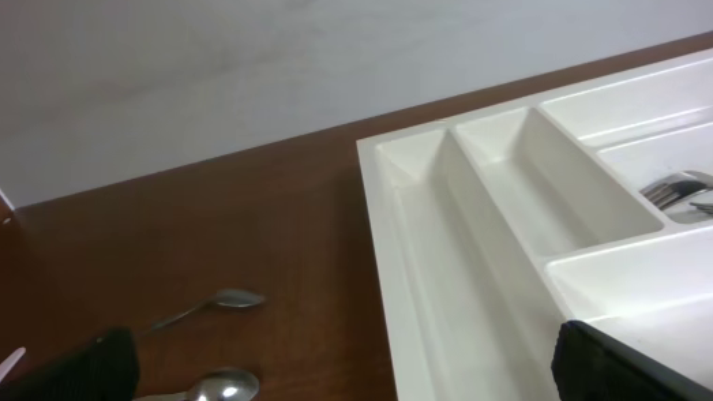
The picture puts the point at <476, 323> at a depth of 30.1 cm.
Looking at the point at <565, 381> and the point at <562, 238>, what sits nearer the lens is the point at <565, 381>.
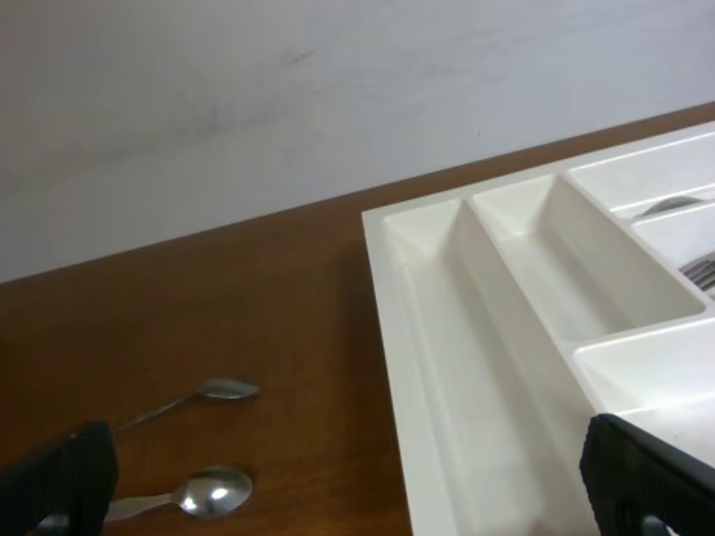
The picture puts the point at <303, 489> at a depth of 28.2 cm.
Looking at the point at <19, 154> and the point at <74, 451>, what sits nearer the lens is the point at <74, 451>.
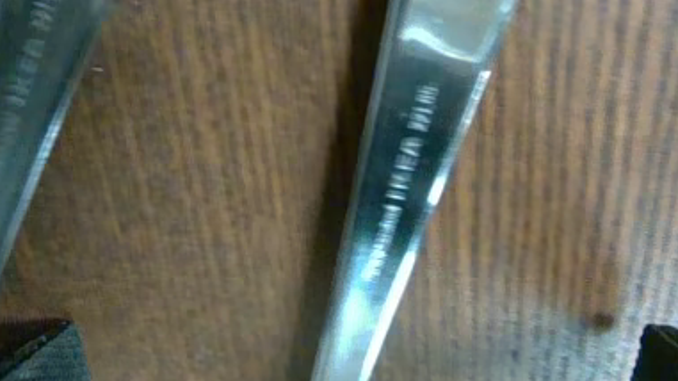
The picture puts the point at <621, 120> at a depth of 8.5 cm.
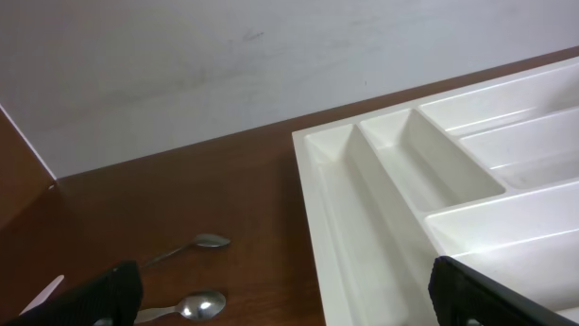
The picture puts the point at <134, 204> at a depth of 48.1 cm.
